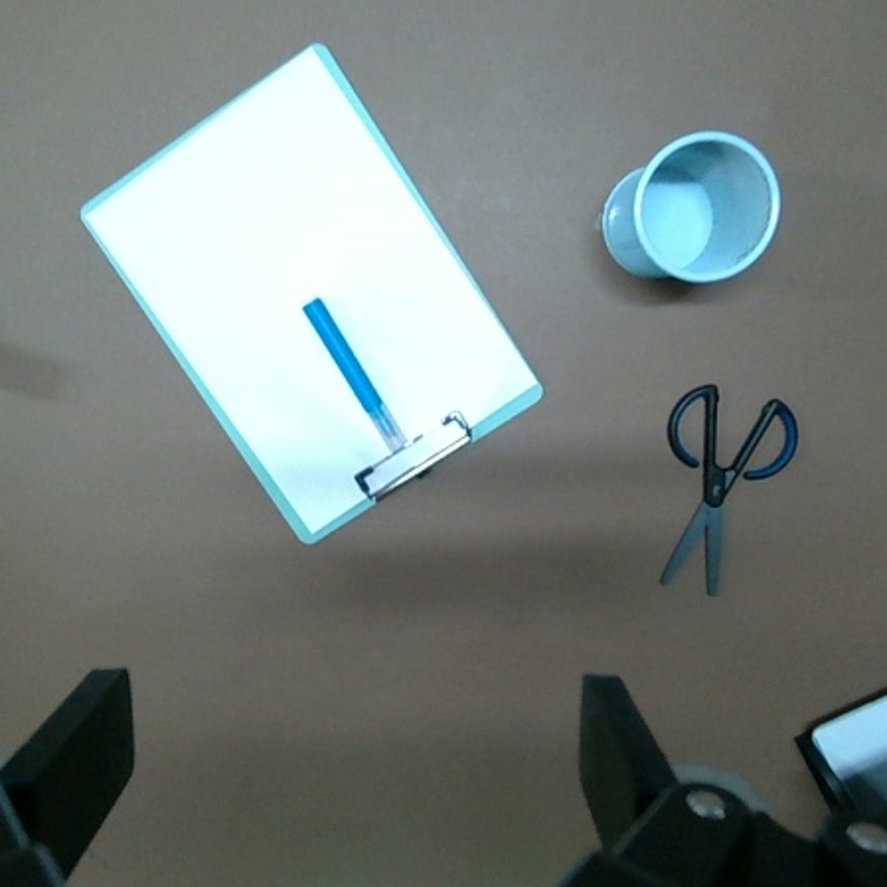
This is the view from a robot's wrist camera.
<question>Operator question: is the blue marker at (315, 309) to the gripper's left in this view? Return a boolean.</question>
<answer>true</answer>
<question>How far is the blue marker at (315, 309) in front of your fingers, counting only the direction they point (inches)? No need to be exact.</question>
<answer>16</answer>
